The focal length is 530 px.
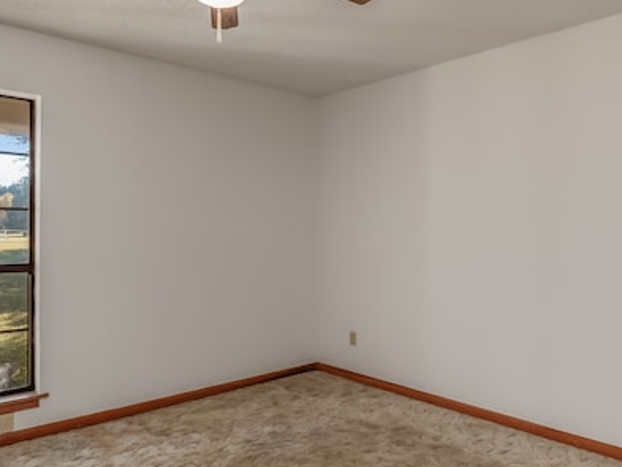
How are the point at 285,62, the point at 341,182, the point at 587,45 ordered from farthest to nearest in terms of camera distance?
the point at 341,182 > the point at 285,62 > the point at 587,45

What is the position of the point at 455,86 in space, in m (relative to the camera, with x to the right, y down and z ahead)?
(1.02, -1.04, 3.82)

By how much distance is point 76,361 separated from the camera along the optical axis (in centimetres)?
342

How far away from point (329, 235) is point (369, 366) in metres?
1.20

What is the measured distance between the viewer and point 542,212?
3341mm

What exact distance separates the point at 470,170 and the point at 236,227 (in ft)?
6.06

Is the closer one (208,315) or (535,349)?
(535,349)

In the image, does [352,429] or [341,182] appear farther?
[341,182]

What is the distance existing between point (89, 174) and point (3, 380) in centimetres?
139

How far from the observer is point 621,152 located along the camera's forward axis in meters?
3.00

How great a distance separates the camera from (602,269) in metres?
3.06

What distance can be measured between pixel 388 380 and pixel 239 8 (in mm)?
2908

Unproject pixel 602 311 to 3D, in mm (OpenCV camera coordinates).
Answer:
(1680, 450, 3055)

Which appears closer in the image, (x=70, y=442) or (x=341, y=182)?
(x=70, y=442)

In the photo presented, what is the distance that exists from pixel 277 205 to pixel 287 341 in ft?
3.91

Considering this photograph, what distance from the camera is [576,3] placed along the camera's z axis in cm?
288

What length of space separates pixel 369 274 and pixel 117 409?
7.12ft

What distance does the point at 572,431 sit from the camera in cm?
315

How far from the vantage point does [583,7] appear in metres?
2.92

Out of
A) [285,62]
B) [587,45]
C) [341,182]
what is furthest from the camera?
[341,182]

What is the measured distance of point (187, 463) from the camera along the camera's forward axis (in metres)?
2.88

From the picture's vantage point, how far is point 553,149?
3295 millimetres

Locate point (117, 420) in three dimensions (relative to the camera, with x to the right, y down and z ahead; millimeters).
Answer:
(-1297, 1256, 3513)
